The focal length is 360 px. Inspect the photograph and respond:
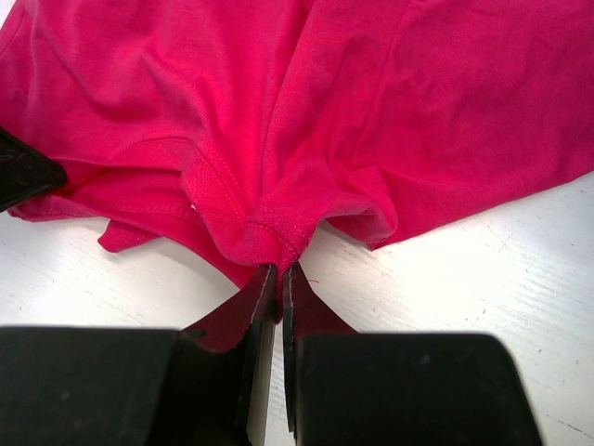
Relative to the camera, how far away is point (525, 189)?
0.206m

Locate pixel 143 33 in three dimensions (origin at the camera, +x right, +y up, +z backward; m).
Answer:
(-0.098, 0.124, -0.229)

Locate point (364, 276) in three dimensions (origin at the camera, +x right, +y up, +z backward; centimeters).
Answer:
(4.0, -2.8, -21.6)

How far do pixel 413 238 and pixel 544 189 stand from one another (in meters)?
0.079

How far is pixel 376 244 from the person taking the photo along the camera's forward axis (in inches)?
8.53

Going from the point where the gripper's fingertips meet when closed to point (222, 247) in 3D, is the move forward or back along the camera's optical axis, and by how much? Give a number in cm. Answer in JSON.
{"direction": "forward", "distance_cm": 2.2}

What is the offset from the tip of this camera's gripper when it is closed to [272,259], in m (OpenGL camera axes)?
(-0.004, 0.004, -0.001)

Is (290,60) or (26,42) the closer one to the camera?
(290,60)

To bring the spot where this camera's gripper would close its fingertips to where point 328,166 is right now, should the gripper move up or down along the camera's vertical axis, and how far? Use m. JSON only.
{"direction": "up", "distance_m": 0.051}

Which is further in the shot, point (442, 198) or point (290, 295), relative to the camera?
point (442, 198)

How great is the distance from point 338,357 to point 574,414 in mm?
232

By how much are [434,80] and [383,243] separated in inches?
3.88

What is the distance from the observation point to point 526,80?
20.5 centimetres

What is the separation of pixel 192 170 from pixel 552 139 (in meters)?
0.202

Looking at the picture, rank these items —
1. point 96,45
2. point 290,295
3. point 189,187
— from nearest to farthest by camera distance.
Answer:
point 290,295, point 189,187, point 96,45

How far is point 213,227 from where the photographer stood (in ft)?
0.586

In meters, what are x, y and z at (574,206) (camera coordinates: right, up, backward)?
(0.159, 0.012, -0.205)

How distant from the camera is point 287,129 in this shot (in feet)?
0.631

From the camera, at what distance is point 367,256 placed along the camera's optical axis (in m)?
0.217

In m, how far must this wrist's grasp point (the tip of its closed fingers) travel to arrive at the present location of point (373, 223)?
0.073

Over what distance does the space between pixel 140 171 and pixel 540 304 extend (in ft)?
0.819

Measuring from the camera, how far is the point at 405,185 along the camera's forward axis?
0.211 m

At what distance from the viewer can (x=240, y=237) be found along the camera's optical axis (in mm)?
172

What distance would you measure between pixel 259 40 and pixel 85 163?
13.5 cm

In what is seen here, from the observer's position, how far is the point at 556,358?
197 mm

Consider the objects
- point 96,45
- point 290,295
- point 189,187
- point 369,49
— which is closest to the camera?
point 290,295
